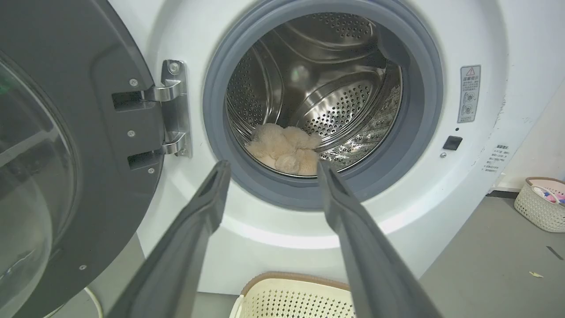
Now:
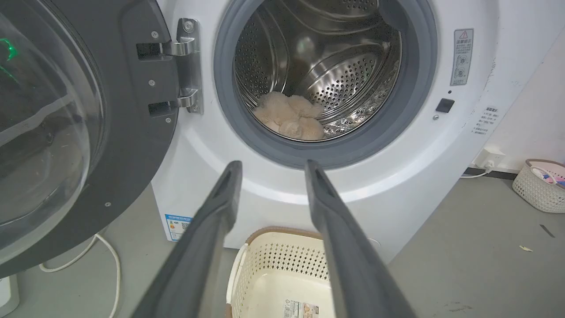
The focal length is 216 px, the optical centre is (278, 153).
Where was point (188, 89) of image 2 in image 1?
[175, 132]
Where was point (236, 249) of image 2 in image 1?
[230, 297]
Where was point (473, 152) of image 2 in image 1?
[485, 189]
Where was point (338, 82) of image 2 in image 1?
[334, 109]
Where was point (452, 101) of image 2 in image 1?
[460, 139]
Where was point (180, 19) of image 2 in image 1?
[164, 61]
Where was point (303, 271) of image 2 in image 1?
out of view
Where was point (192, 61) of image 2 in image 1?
[178, 104]
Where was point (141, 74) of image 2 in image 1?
[118, 126]
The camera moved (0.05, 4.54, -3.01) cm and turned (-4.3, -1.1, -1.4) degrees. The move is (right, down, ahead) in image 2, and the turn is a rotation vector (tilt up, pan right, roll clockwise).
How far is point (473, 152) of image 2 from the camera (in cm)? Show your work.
Same point in image 1: (485, 189)
Lens distortion: too large to triangulate
Estimated depth ≈ 37.0 cm
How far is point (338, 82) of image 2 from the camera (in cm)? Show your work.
Same point in image 1: (334, 109)
Lens distortion: small
Without the rotation = (334, 109) rotated by (4.3, 1.1, 1.4) degrees = (341, 93)
Disparity in y = 93 − 82 = 11 px
Pixels from centre = 93 − 153 = -60 px
Depth = (focal length × move down − pixels from centre × move ahead) / disparity = (216 × 4.54 − (-60) × (-3.01)) / 11 = (980.64 − 180.6) / 11 = 800.04 / 11 = 72.7 cm
